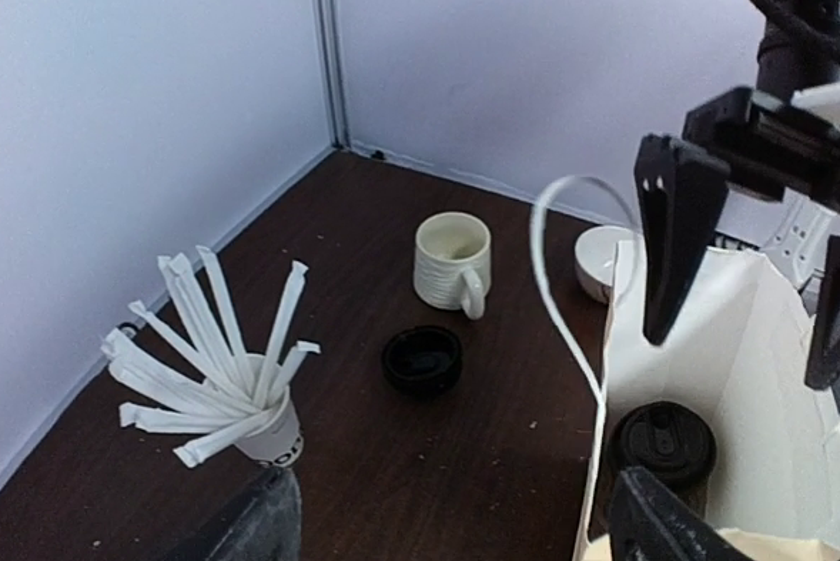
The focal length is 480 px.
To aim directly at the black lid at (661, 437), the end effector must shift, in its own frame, down.
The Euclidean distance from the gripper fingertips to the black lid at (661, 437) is 30.5 centimeters.
